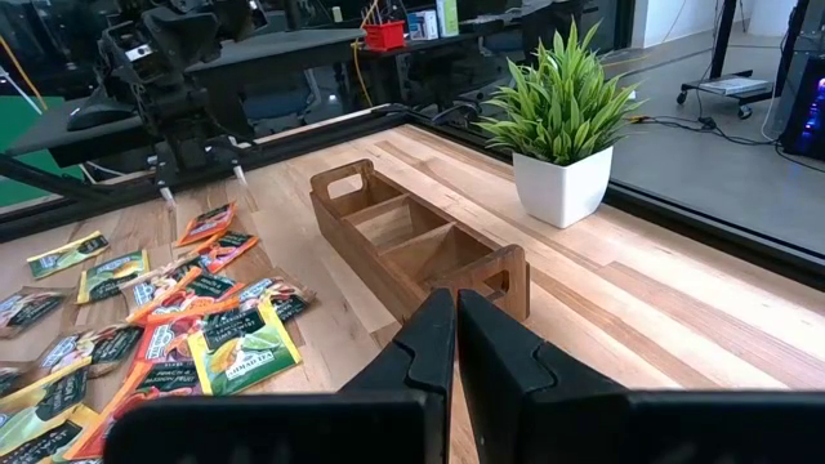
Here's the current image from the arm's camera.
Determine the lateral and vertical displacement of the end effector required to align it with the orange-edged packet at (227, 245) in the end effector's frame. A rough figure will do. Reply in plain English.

You'd move 9 inches left and 5 inches down.

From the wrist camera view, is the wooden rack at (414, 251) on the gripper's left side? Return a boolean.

true

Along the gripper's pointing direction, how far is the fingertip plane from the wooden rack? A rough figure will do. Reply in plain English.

Around 8 inches forward.

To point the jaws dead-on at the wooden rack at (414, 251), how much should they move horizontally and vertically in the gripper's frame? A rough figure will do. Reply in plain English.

It's 1 inch left and 3 inches down.

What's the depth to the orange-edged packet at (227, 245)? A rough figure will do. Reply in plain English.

It's about 18 inches away.

